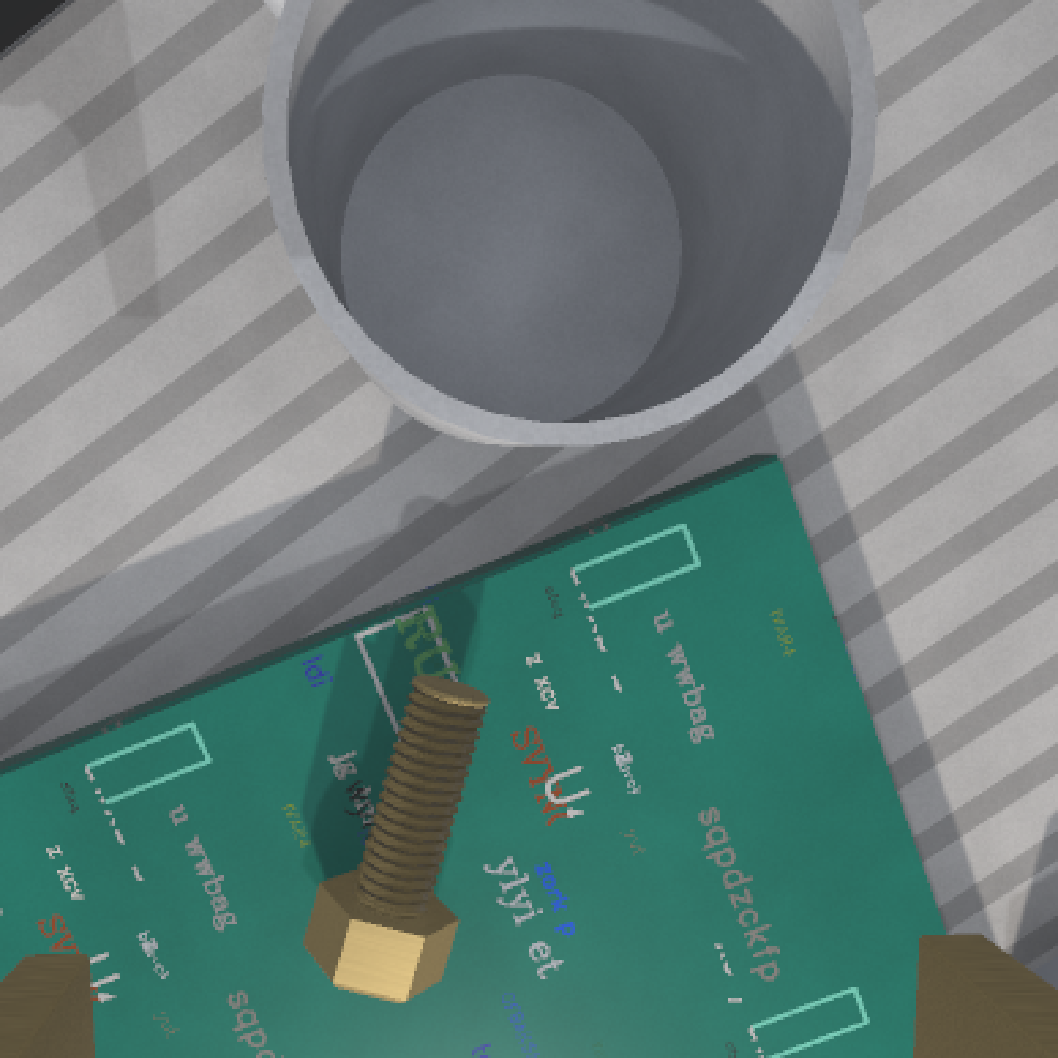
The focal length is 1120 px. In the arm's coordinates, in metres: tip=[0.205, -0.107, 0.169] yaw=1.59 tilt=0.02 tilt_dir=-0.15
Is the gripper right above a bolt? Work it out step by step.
Bolt: pixel (391, 901)
Where the gripper would land: (473, 795)
Gap right in the picture ≈ -0.017 m
Gap up in the picture ≈ -0.015 m
Picture right, in the arm's axes = (cos(yaw), sin(yaw)) = (cos(1.59), sin(1.59)) = (-0.019, 1.000)
Picture up, in the arm's axes = (-sin(yaw), cos(yaw)) = (-1.000, -0.019)
Move = gap right × picture right + gap up × picture up = -0.017 × (-0.019, 1.000) + (-0.015) × (-1.000, -0.019) = (0.015, -0.017) m
Target = tip + move = (0.205, -0.107) + (0.015, -0.017) = (0.220, -0.124) m
Length of the move = √(0.015² + (-0.017)²) = 0.023 m
Lined up (within 0.02 m)? 0.023 ≥ 0.02, so no
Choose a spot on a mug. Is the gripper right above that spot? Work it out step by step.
Mug: pixel (565, 186)
Where the gripper would land: (473, 795)
Gap right in the picture ≈ 0.019 m
Gap up in the picture ≈ 0.122 m
Picture right, in the arm's axes = (cos(yaw), sin(yaw)) = (cos(1.59), sin(1.59)) = (-0.019, 1.000)
Picture up, in the arm's axes = (-sin(yaw), cos(yaw)) = (-1.000, -0.019)
Move = gap right × picture right + gap up × picture up = 0.019 × (-0.019, 1.000) + 0.122 × (-1.000, -0.019) = (-0.122, 0.017) m
Target = tip + move = (0.205, -0.107) + (-0.122, 0.017) = (0.083, -0.090) m
Length of the move = √((-0.122)² + 0.017²) = 0.123 m
Lined up (within 0.02 m)? 0.123 ≥ 0.02, so no
